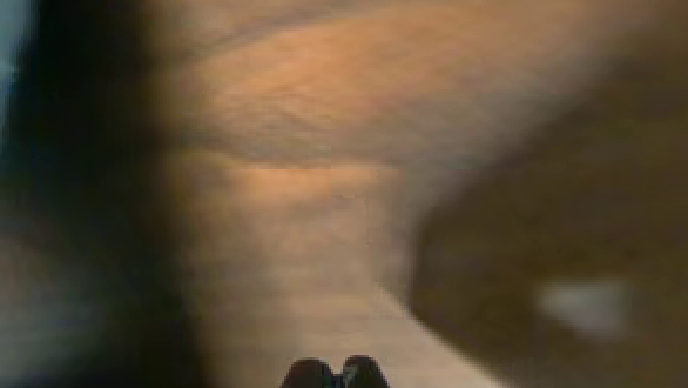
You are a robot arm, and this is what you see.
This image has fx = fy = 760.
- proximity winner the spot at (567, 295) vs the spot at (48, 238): the spot at (567, 295)
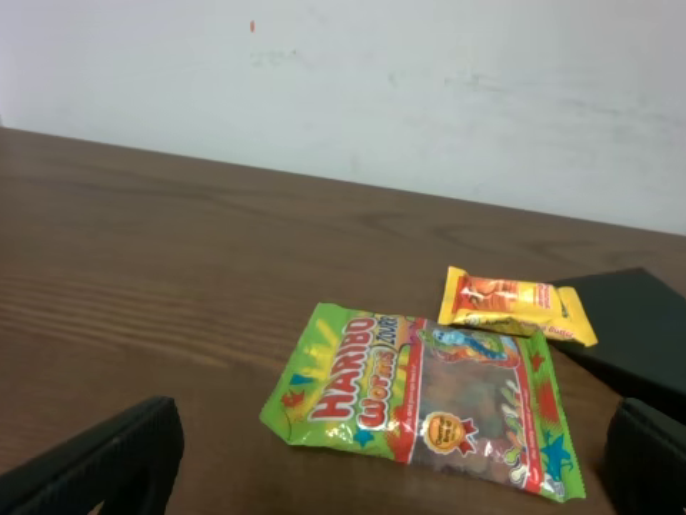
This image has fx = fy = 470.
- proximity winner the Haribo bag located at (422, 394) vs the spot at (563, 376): the Haribo bag located at (422, 394)
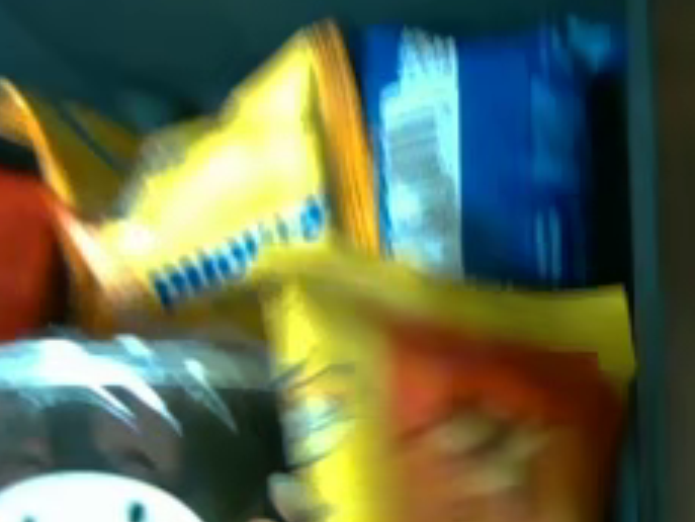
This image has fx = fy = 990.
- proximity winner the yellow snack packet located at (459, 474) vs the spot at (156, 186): the yellow snack packet located at (459, 474)
